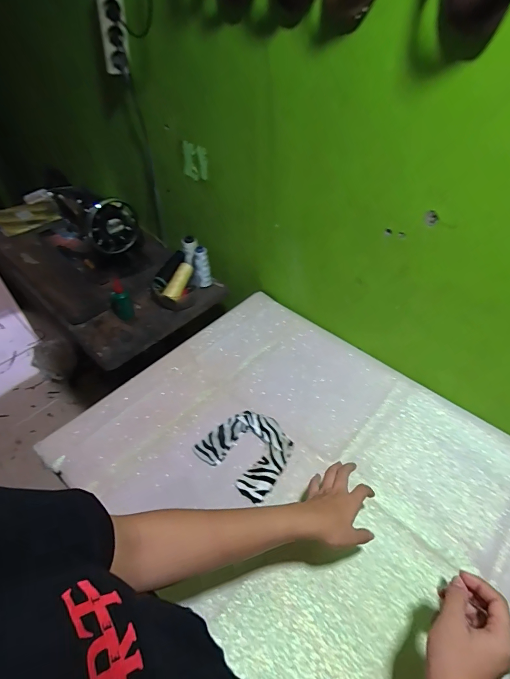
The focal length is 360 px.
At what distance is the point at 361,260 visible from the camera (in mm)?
705

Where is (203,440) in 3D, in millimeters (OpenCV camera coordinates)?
(-96, 187, 669)

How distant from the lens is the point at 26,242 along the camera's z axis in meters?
1.058

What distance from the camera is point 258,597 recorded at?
50.4 centimetres

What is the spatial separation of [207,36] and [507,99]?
1.794 ft

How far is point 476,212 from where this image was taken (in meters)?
0.522

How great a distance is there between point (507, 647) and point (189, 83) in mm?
1019

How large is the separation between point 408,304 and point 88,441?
0.647m

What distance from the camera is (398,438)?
671 millimetres

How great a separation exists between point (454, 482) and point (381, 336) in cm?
30.4

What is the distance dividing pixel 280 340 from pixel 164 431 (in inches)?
12.99

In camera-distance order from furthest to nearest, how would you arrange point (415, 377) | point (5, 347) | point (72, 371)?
point (5, 347), point (72, 371), point (415, 377)

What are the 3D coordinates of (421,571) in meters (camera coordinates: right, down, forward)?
(0.242, 0.338, 0.525)

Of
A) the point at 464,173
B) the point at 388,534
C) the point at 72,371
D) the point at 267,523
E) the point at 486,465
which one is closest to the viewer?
the point at 267,523

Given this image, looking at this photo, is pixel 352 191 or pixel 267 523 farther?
pixel 352 191

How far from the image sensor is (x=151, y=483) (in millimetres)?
616

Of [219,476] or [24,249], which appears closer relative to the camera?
[219,476]

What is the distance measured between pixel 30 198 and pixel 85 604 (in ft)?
3.491

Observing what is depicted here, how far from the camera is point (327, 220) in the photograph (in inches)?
28.56

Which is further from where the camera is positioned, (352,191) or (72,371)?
(72,371)

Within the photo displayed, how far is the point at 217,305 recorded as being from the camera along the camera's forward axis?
3.201ft

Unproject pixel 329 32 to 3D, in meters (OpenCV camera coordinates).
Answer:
(0.105, -0.433, 0.508)

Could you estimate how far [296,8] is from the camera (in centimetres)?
55.3
